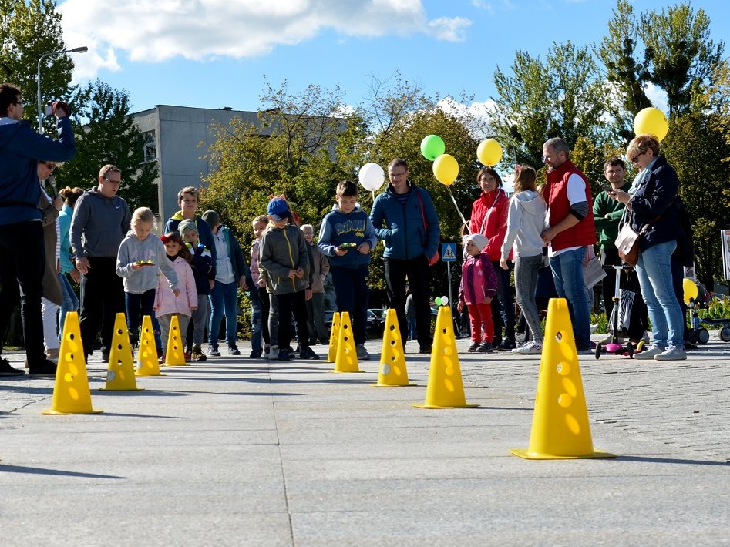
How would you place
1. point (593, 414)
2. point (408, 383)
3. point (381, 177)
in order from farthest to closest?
1. point (381, 177)
2. point (408, 383)
3. point (593, 414)

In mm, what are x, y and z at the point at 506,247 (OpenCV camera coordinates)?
(1447, -268, 13164)

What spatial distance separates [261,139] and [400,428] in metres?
48.4

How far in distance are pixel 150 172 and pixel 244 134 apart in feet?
25.4

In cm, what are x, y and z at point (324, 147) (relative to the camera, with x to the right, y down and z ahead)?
(-176, -544, 5436)

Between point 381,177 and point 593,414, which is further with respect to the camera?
point 381,177

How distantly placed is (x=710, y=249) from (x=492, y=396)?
57996 mm

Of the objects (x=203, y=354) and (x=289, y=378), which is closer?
(x=289, y=378)

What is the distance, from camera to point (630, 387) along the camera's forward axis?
905cm

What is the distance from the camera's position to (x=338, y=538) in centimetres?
355

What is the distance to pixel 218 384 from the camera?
33.6 feet

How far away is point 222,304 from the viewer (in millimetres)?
17418

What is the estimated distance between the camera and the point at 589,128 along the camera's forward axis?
216ft

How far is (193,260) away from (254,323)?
1725 mm

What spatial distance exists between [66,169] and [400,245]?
120ft

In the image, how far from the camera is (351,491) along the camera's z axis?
4.35m

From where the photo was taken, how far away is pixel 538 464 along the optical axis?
510cm

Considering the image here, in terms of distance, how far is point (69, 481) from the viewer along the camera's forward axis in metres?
4.62

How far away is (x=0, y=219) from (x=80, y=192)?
4376mm

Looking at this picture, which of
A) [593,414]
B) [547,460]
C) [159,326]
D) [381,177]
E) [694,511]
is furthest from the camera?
[381,177]

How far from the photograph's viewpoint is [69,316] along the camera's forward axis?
7366 mm

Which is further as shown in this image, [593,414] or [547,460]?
[593,414]

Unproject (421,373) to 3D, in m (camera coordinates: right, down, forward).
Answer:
(0.51, 0.91, 11.62)
